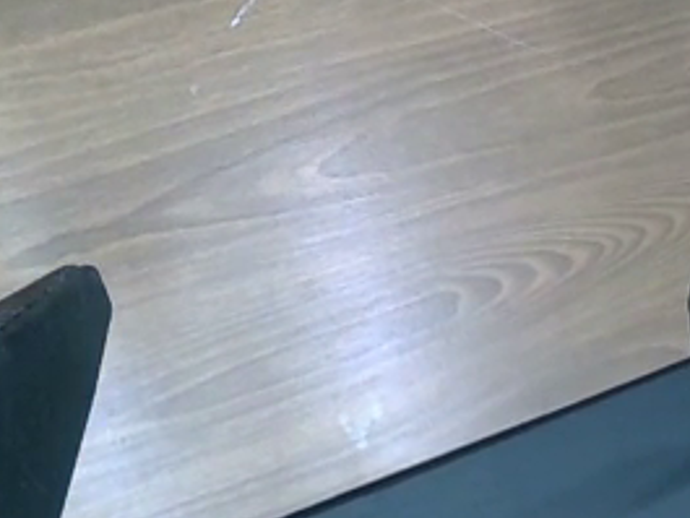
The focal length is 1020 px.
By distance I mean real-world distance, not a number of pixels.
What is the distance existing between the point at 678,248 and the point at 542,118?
0.346 ft

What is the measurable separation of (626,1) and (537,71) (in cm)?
6.9

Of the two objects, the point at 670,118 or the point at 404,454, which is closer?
the point at 404,454

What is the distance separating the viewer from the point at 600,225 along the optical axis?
511 millimetres

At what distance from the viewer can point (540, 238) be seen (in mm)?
498

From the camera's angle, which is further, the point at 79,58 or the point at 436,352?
the point at 436,352

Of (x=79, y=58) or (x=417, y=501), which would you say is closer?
(x=79, y=58)

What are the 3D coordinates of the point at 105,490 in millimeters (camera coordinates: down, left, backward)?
(93, 96, -427)

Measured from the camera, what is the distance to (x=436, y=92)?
1.564ft

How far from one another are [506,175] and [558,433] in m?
0.128

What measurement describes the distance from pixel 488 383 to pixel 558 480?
61 mm

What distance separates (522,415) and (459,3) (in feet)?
0.659

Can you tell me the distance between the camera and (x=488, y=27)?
1.595 feet

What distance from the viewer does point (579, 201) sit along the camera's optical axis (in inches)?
19.92

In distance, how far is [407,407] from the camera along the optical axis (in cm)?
47.4

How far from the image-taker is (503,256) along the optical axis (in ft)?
1.610

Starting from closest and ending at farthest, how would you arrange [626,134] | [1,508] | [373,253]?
[1,508] < [373,253] < [626,134]

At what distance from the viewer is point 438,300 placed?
0.479m

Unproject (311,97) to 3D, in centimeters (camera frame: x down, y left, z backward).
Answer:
(-7.3, 1.5, -45.5)

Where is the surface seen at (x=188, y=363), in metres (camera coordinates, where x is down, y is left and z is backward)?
(0.043, 0.065, -0.437)

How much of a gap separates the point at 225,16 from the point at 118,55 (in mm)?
49

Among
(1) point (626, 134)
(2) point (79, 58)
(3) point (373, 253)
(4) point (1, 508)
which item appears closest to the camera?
(4) point (1, 508)

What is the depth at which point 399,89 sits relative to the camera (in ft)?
1.542
